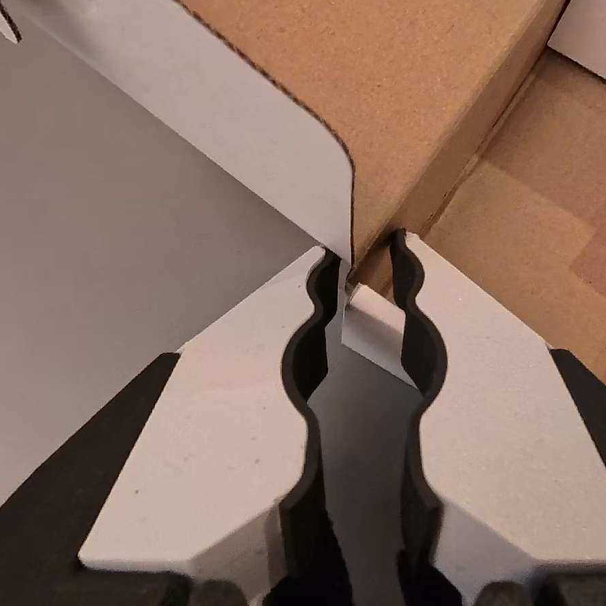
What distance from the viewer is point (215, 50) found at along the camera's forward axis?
0.300 ft

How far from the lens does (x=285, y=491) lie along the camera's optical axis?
71mm

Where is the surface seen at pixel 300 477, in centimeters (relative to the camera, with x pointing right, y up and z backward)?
(0.1, -2.3, -7.3)

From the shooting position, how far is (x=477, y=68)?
14.3 cm

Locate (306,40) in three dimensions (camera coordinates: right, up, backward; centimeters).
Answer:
(0.2, 6.5, -13.7)

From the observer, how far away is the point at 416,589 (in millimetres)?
153

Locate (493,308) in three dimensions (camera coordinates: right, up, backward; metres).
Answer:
(0.038, -0.001, -0.101)

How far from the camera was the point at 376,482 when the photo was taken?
163 mm

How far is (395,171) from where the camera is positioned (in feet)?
0.443

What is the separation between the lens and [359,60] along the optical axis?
13.8 cm

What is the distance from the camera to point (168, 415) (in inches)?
3.35

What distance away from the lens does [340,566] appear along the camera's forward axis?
15.6 cm
